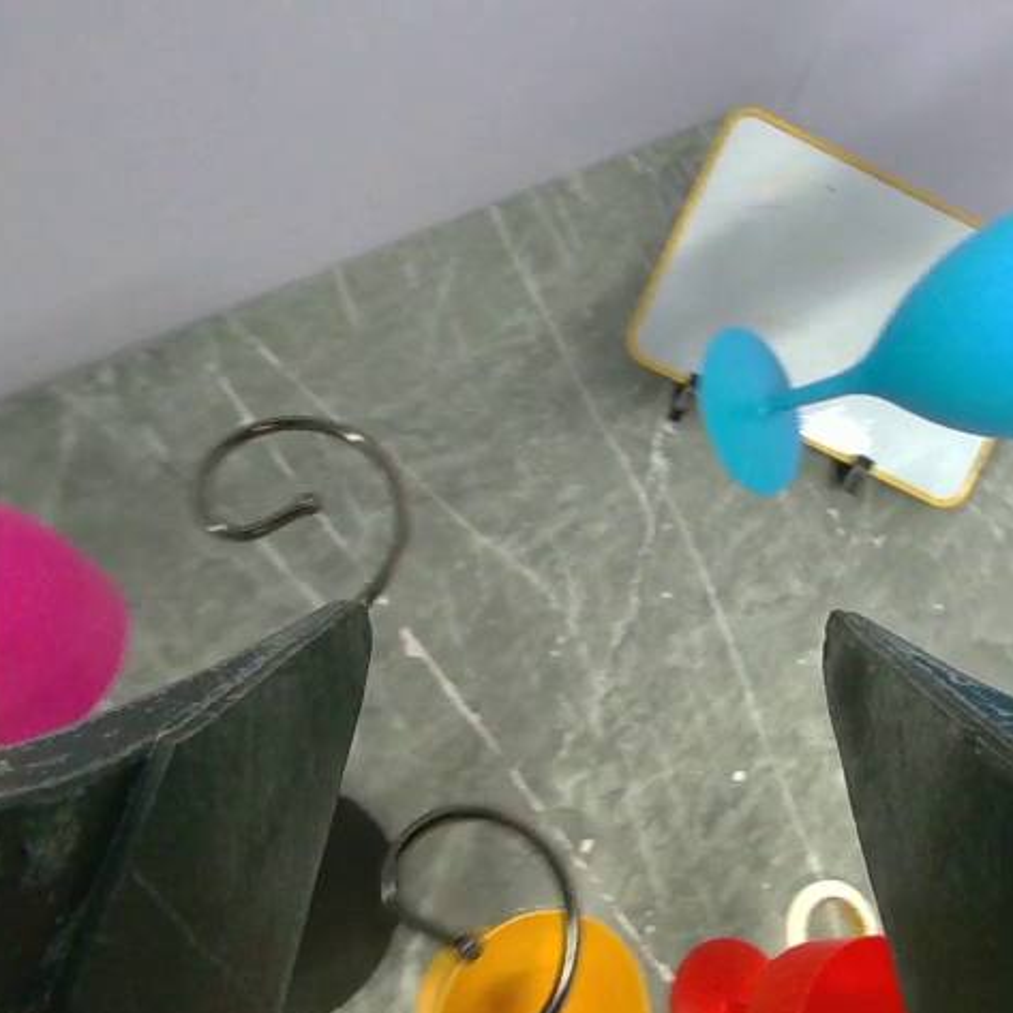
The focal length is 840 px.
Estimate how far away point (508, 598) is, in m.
0.56
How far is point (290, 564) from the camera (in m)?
0.54
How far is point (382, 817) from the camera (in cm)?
48.4
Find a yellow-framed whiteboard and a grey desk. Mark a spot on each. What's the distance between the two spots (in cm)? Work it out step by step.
Yellow-framed whiteboard: pixel (819, 238), depth ≈ 64.3 cm
Grey desk: pixel (564, 538), depth ≈ 59.3 cm
Gap across the image ≈ 30.0 cm
Depth gap = 64.3 − 59.3 = 5.0 cm
Straight-line distance = √(gap across the image² + depth gap²) = √(30.0² + 5.0²) = 30.4 cm
